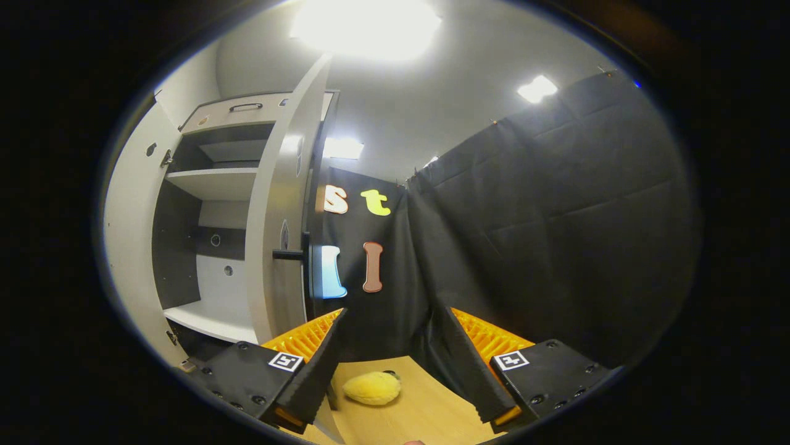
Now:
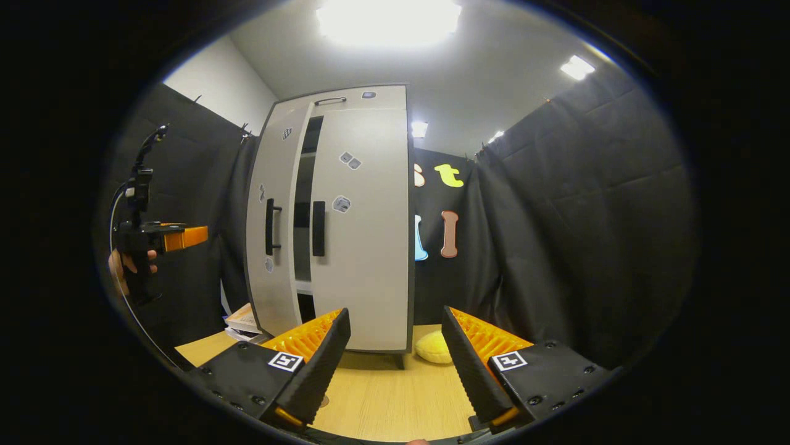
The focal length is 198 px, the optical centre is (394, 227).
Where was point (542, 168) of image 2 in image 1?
[480, 195]
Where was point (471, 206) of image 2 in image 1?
[397, 236]
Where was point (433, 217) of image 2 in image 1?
[354, 249]
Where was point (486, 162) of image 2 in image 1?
[416, 188]
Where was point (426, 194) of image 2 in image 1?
[348, 223]
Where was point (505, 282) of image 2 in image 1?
[437, 315]
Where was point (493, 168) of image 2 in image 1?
[423, 195]
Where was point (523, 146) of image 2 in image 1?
[460, 171]
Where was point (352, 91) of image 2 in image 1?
[270, 97]
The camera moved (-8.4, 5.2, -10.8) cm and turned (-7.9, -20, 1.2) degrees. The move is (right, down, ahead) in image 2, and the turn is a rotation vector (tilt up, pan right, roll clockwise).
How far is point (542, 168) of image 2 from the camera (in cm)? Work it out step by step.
In image 1: (480, 195)
Lens distortion: too large to triangulate
Depth by eye ≈ 76.5 cm
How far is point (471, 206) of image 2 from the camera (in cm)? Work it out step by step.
In image 1: (397, 236)
Lens distortion: small
With the camera's turn undone = (397, 236) rotated by (7.9, 20, -1.2) degrees = (470, 207)
Shift in x = 470 - 471 = -1 px, too small to triangulate
Depth by eye ≈ 132.4 cm
